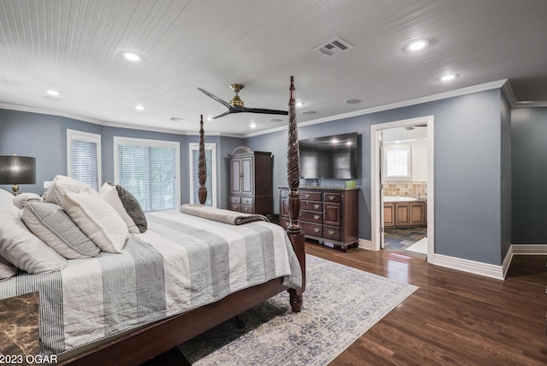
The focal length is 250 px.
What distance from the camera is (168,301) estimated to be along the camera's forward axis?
4.84 feet

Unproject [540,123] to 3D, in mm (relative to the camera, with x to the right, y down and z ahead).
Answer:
(4240, -945, 3890)

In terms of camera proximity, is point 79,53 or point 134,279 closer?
point 134,279

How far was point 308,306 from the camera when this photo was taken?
2.41 meters

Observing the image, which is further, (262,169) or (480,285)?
(262,169)

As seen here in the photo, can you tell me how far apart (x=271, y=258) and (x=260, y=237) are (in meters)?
0.22

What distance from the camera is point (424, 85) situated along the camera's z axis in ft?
10.4

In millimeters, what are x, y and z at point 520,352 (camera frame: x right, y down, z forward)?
(1786, 1220, 1756)

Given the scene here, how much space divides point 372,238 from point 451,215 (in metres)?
1.21

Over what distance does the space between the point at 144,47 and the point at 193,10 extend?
79 centimetres

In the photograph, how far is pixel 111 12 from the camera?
1780 millimetres

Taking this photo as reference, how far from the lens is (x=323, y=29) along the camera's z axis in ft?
6.44

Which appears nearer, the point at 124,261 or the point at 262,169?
the point at 124,261

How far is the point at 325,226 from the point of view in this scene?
440 cm

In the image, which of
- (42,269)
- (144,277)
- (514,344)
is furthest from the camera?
(514,344)

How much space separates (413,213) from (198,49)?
5761mm

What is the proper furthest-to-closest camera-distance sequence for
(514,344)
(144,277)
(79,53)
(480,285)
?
(480,285) > (79,53) > (514,344) > (144,277)

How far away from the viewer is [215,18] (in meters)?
1.84

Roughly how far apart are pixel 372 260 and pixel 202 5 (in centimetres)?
368

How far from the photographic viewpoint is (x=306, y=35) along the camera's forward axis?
80.6 inches

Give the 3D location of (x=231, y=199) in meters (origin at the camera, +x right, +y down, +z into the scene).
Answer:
(-1.10, 0.44, 6.53)

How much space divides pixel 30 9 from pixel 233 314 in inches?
101

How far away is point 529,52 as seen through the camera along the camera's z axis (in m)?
2.27
